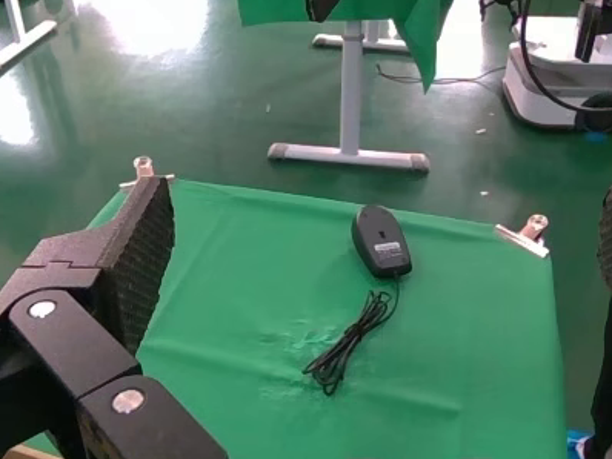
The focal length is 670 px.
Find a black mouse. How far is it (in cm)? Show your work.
Position in the image: (380, 241)
Edges: (358, 250), (404, 233)
Span in pixels = sqrt((404 - 358)^2 + (250 - 233)^2) = 49 px
Actual span: about 6.4 cm
Depth = focal length * actual span / span in pixels = 670 * 6.4 / 49 = 87.5 cm
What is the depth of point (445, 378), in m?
0.69
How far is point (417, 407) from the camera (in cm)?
66.4
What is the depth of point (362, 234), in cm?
84.2
